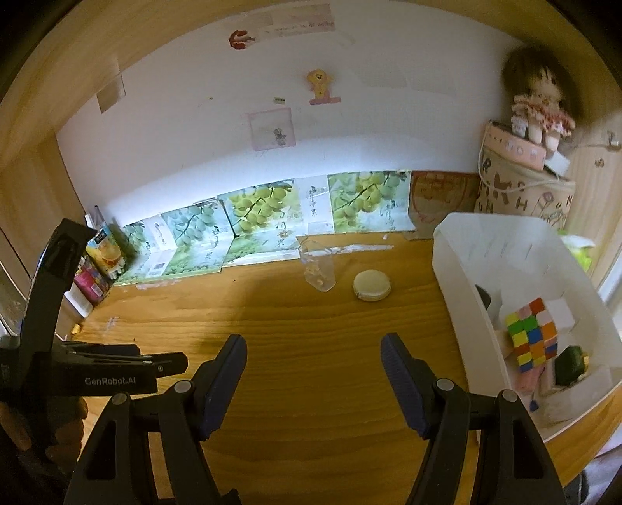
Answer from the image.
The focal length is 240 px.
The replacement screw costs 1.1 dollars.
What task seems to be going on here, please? Possibly tidying items on a desk.
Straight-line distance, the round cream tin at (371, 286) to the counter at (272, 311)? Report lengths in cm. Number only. 14
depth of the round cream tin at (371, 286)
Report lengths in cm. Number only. 32
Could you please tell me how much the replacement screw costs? The replacement screw costs 1.1 dollars.
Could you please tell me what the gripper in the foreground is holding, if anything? Nothing; its jaws are empty.
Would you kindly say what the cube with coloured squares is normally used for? Solving as a puzzle.
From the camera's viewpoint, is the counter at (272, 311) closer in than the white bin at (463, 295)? No.
